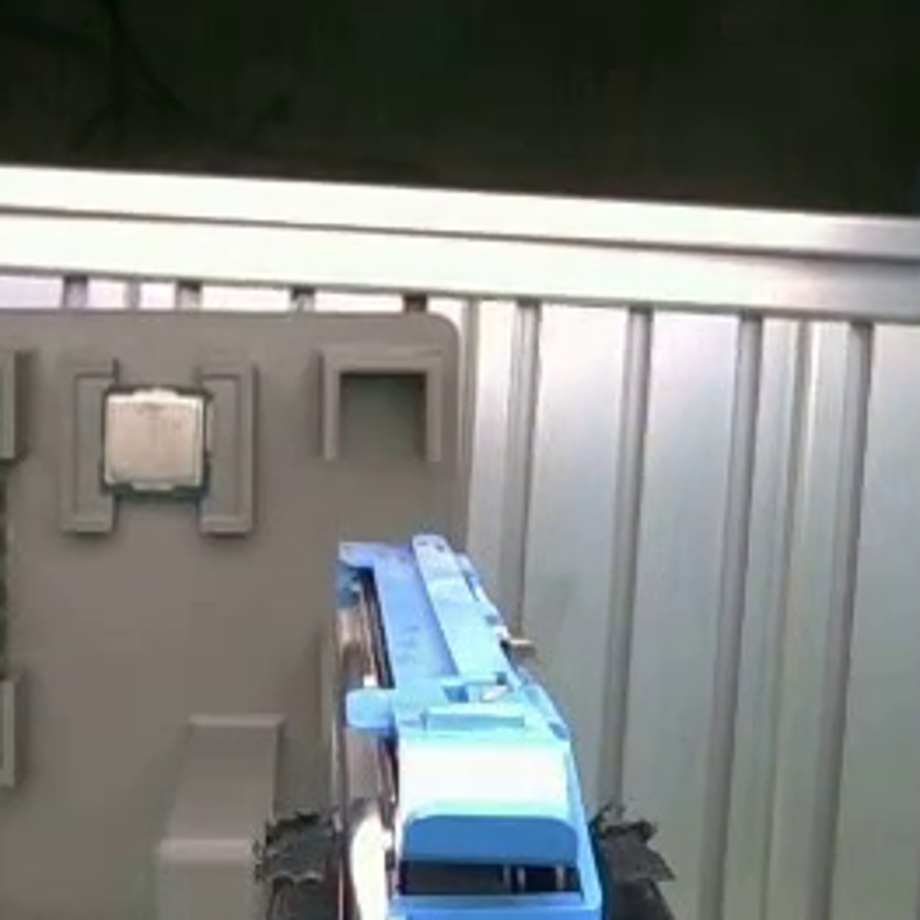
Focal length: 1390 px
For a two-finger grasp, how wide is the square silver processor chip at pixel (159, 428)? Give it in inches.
About 1.3 in.
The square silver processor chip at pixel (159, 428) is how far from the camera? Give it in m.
That's 0.465 m.
